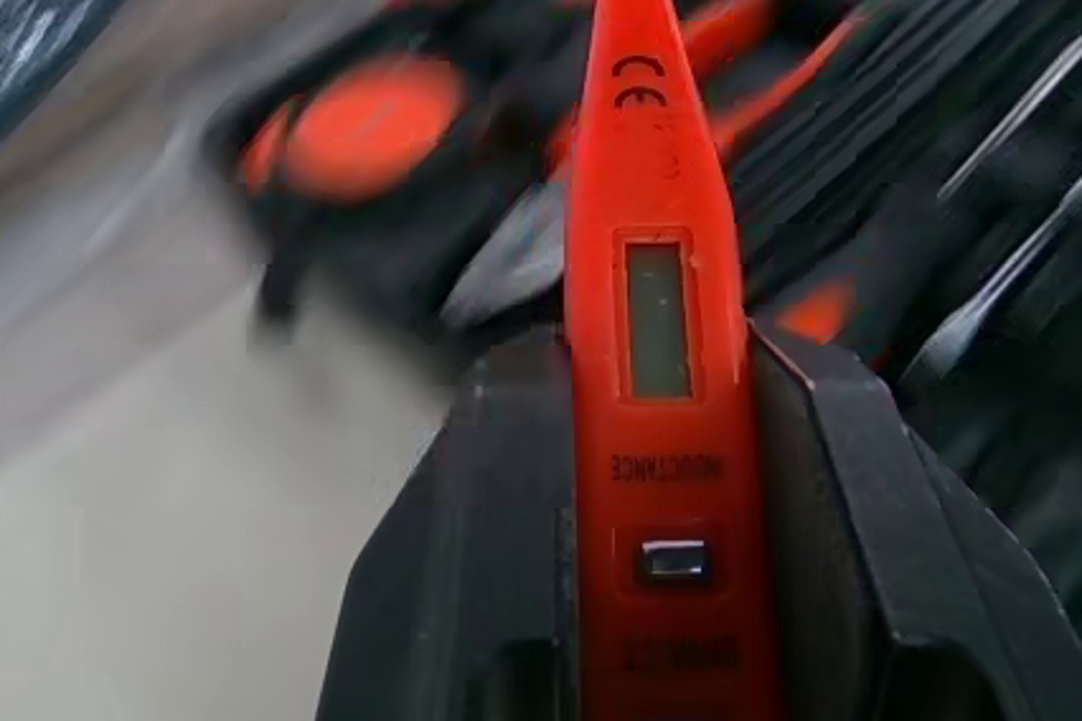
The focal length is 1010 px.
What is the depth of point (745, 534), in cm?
7.8
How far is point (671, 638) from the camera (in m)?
0.076
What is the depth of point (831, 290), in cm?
19.7
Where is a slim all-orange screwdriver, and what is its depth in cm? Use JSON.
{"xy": [666, 384], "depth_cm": 8.4}
